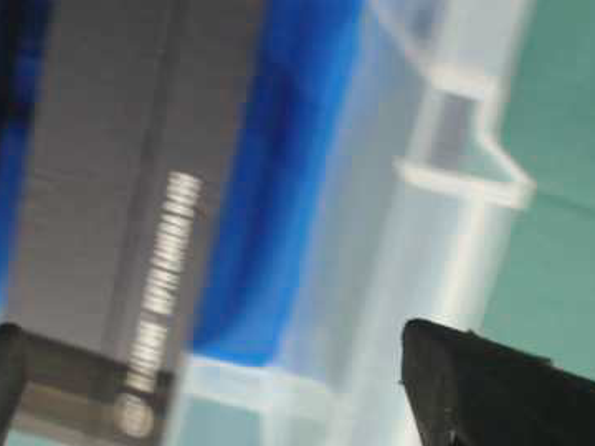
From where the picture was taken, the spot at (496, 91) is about 21.9 centimetres away.
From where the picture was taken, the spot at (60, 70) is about 26.8 centimetres away.
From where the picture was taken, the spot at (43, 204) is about 27.7 centimetres away.
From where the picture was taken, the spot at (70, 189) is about 27.6 centimetres away.
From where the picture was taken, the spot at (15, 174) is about 36.4 centimetres away.
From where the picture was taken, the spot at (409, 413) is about 23.7 centimetres away.
